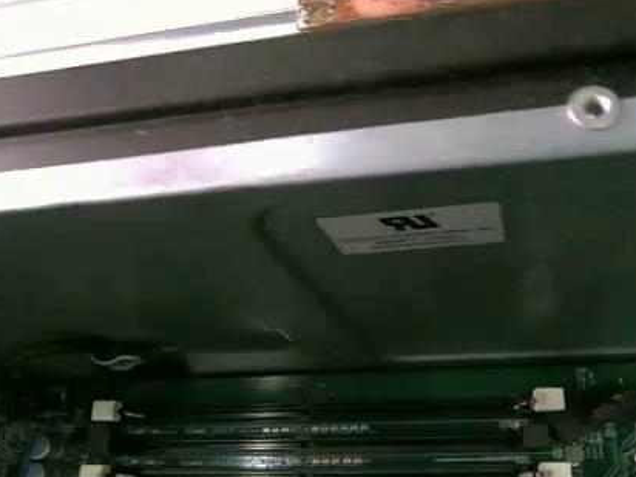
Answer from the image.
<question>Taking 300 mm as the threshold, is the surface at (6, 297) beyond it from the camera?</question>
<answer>no</answer>
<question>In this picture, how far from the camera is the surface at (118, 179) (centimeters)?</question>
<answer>7.0 cm</answer>
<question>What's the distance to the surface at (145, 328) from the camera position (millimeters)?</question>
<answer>168 mm</answer>
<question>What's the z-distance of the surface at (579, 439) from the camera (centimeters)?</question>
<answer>17.3 cm</answer>
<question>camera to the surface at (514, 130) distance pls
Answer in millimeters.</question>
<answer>58 mm</answer>
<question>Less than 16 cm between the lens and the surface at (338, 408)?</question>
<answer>no</answer>
